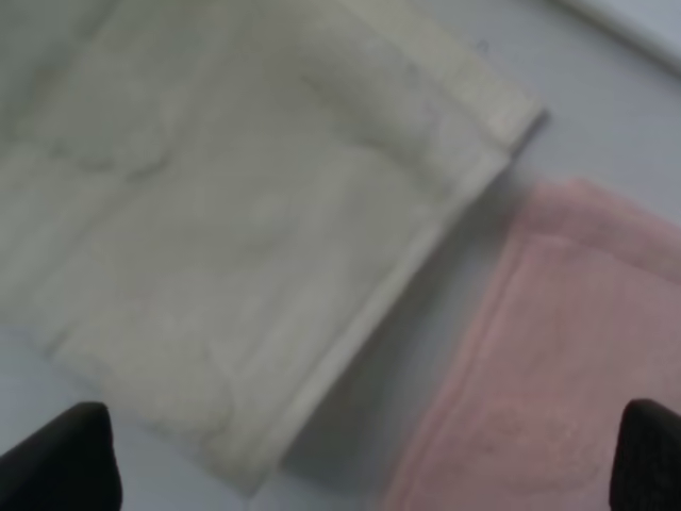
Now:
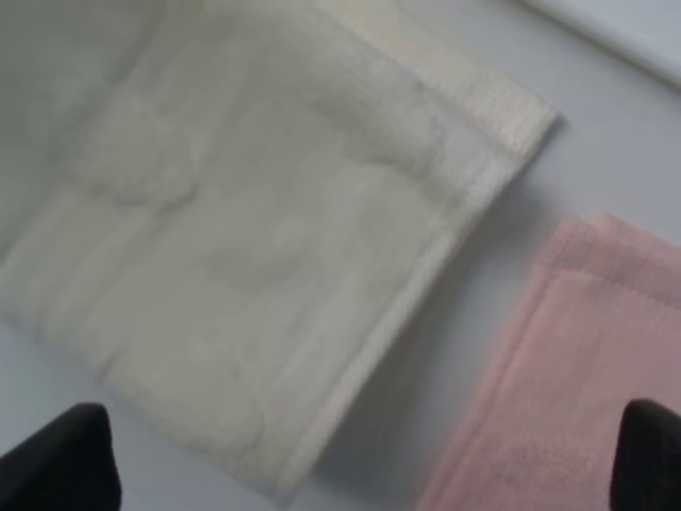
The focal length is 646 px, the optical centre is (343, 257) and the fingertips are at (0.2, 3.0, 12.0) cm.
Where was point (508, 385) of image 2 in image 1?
[486, 353]
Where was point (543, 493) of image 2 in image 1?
[523, 460]
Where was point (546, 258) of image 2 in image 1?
[521, 224]
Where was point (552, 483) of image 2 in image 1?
[532, 451]
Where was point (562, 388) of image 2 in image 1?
[539, 354]
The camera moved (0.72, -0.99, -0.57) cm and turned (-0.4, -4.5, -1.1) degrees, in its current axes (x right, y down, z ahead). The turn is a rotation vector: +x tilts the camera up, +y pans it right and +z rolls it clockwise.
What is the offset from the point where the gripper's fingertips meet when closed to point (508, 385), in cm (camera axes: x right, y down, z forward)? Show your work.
Match in image 1: (486, 353)
Lens distortion: small
Without the rotation = (486, 353) rotated by (0.4, 4.5, 1.1) degrees = (538, 354)
Disparity in y = 354 - 385 = -31 px
Pixels from centre = 354 - 257 = 97 px
Depth = (focal length * move down - pixels from centre * move ahead) / disparity = (646 * (-0.99) - 97 * (-0.57)) / (-31) = (-639.54 - (-55.29)) / (-31) = -584.25 / (-31) = 18.8 cm
Right of the camera = (x - centre x) * depth / focal length = (508 - 343) * 18.8 / 646 = 4.8 cm
Down from the camera = (y - centre y) * depth / focal length = (385 - 257) * 18.8 / 646 = 3.7 cm
Offset = (right, down, depth) - fingertips = (4.8, 3.7, 18.8) - (0.2, 3.0, 12.0) = (4.6, 0.7, 6.8) cm
Would the fingertips close on that exact spot? no
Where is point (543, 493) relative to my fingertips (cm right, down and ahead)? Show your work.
Match in image 1: (523, 460)
Lens distortion: small
Without the rotation = (523, 460) rotated by (0.4, 4.5, 1.1) degrees = (575, 464)
Disparity in x = 575 - 543 = 32 px
Pixels from centre = 575 - 343 = 232 px
Depth = (focal length * move right - pixels from centre * move ahead) / disparity = (646 * 0.72 - 232 * (-0.57)) / 32 = (465.12 - (-132.24)) / 32 = 597.36 / 32 = 18.7 cm
Right of the camera: about 5.7 cm
Down from the camera: about 6.7 cm
Offset = (right, down, depth) - fingertips = (5.7, 6.7, 18.7) - (0.2, 3.0, 12.0) = (5.5, 3.7, 6.7) cm
Would the fingertips close on that exact spot? no
